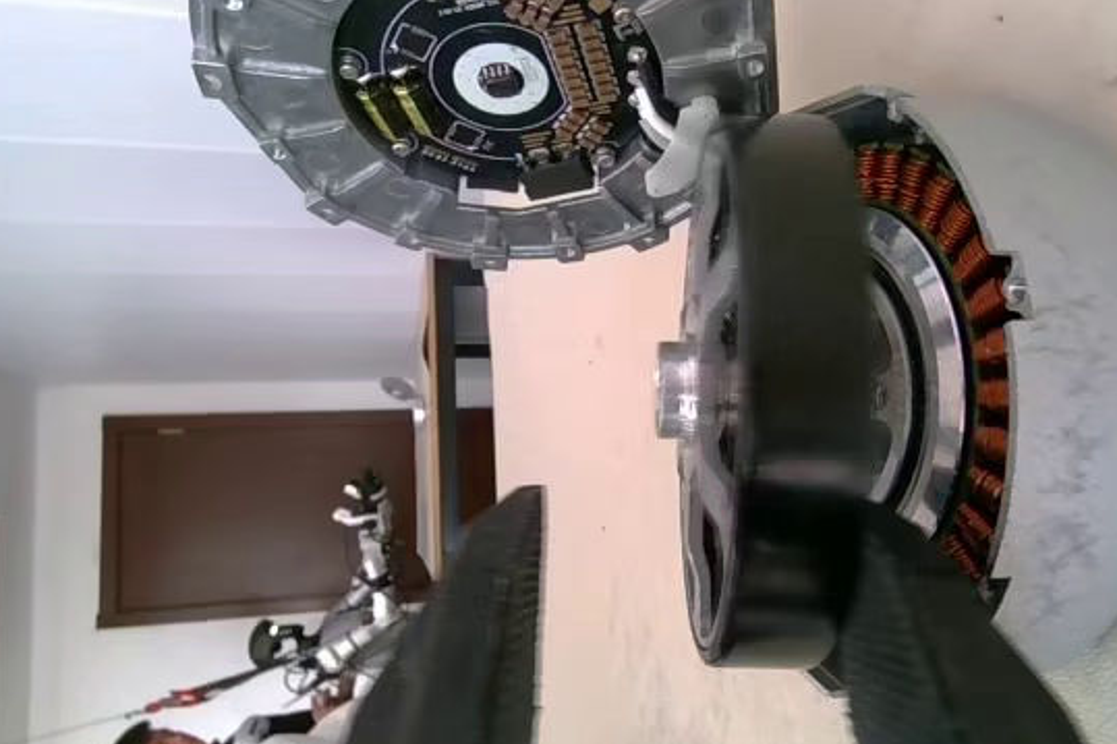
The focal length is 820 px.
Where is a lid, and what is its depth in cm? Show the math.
Position in the image: (469, 71)
Edge pixels: (199, 81), (774, 81)
Apparent size = 774 − 199 = 575 px
Real size ≈ 9.1 cm
Distance from the camera = focal length × real size / apparent size = 820 × 9.1 / 575 = 13.0 cm
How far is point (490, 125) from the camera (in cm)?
14.6
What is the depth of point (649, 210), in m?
0.158
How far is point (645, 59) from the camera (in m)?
0.134
